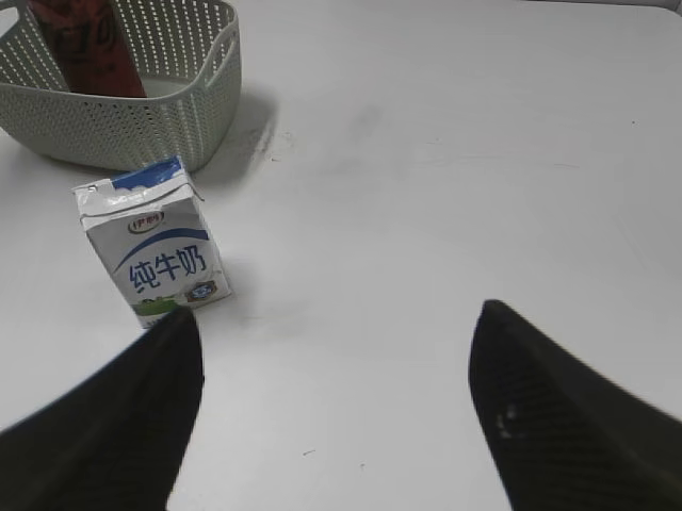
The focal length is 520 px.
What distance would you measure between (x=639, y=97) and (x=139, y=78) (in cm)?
47.5

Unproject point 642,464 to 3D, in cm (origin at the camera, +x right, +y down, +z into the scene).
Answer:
(3.6, 2.8, 6.4)

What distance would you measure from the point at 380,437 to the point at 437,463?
0.036 m

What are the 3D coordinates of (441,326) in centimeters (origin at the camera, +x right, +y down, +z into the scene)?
(6.9, 6.3, 36.5)

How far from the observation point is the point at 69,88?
1.554 ft

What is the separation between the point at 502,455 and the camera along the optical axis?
107 millimetres

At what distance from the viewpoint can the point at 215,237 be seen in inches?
17.07

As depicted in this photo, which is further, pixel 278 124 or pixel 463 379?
pixel 278 124

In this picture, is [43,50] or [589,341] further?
[43,50]

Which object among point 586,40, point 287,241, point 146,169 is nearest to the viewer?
point 146,169

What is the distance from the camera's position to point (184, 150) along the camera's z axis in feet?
1.466

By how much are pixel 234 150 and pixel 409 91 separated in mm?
189

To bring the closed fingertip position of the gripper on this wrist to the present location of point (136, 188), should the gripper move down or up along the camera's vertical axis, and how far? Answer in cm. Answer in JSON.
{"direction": "up", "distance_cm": 5.3}

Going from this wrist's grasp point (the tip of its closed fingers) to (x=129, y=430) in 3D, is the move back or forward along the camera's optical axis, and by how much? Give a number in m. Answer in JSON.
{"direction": "back", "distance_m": 0.042}

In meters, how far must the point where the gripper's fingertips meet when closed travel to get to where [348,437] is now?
0.224

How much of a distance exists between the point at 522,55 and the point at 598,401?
0.556 m

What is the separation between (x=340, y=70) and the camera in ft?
1.868

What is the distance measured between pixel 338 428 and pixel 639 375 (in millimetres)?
193

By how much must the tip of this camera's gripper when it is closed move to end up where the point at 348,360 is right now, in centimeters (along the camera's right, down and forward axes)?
(0.5, 5.9, 23.3)

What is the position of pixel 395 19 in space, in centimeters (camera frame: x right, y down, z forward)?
(6.2, -25.8, 62.5)

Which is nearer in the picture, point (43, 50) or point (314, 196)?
point (314, 196)

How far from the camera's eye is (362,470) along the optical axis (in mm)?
310

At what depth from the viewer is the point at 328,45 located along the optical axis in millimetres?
601

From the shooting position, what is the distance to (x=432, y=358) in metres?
0.351

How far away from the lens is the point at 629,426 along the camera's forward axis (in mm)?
74

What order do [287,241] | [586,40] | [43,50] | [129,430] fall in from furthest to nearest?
1. [586,40]
2. [43,50]
3. [287,241]
4. [129,430]

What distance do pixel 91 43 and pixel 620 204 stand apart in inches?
17.65
